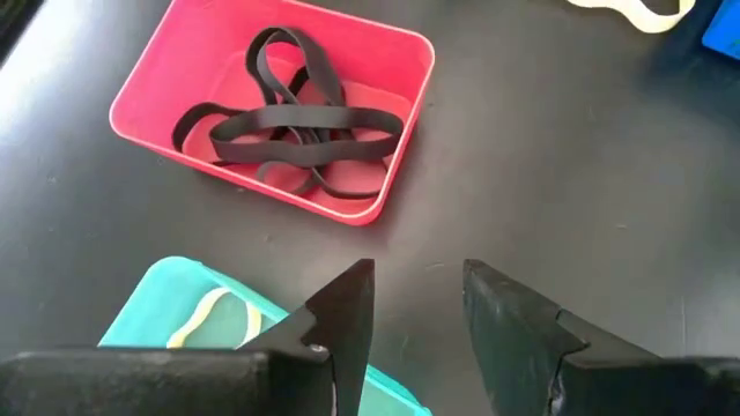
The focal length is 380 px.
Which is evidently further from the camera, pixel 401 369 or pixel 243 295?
pixel 401 369

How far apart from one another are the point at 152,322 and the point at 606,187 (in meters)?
0.324

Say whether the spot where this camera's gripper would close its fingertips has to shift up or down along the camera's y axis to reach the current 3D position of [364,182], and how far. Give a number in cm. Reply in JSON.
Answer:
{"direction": "up", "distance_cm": 4.1}

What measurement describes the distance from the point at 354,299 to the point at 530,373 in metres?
0.035

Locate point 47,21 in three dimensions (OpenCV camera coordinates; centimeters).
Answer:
(-30.1, -17.6, 34.3)

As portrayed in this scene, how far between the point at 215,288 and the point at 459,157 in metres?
0.203

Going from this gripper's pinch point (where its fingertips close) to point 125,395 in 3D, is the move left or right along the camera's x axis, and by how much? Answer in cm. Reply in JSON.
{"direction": "left", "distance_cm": 3.4}

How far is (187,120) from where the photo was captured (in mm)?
290

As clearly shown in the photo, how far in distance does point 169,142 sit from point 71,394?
0.287 m

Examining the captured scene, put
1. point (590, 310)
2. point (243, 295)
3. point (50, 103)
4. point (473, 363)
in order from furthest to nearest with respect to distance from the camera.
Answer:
1. point (50, 103)
2. point (590, 310)
3. point (243, 295)
4. point (473, 363)

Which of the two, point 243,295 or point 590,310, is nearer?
point 243,295

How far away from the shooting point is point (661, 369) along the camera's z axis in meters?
0.035

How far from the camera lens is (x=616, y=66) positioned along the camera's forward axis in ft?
0.963

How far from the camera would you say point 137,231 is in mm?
291

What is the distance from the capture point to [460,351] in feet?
0.280

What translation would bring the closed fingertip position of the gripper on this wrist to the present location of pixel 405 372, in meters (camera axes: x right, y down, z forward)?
(0.012, 0.091, 0.145)

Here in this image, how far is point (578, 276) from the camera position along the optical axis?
261 millimetres

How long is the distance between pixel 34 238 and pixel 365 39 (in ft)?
0.995

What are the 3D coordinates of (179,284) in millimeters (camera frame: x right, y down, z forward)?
(-122, 46, 236)

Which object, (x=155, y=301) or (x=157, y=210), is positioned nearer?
(x=155, y=301)

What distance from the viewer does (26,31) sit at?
34.2 centimetres

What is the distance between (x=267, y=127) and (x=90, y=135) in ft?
0.553

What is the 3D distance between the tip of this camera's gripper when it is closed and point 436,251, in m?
0.166

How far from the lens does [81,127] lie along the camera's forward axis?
1.036ft

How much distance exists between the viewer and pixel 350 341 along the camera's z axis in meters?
0.066

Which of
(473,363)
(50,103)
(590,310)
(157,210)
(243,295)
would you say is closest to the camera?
(473,363)

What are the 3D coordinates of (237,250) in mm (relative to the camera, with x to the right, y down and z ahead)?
(-103, 29, 282)
